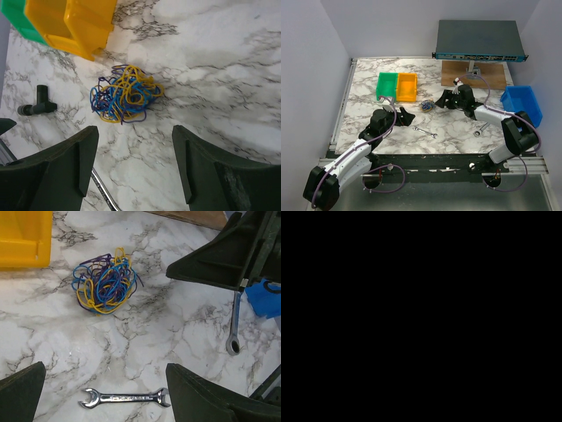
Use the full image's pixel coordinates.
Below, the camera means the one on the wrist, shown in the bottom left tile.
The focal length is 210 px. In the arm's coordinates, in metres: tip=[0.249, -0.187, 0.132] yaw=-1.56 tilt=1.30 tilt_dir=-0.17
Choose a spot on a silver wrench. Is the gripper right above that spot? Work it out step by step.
Silver wrench: at (125, 399)
Going straight down, the gripper lands at: (57, 390)
Error right in the image ≈ 0.092 m
Error up in the image ≈ -0.004 m
Image right, in the arm's axes = (cos(yaw), sin(yaw)) = (cos(-1.56), sin(-1.56)) = (0.011, -1.000)
Image up, in the arm's axes = (-sin(yaw), cos(yaw)) = (1.000, 0.011)
Move = error right * image right + error up * image up = 0.092 * (0.011, -1.000) + (-0.004) * (1.000, 0.011) = (-0.003, -0.092) m
Target = tip + move = (0.249, -0.187) + (-0.003, -0.092) = (0.246, -0.279) m
Length of the move = sqrt((-0.003)^2 + (-0.092)^2) = 0.092 m
Lined up (within 0.02 m)? 0.092 >= 0.02, so no
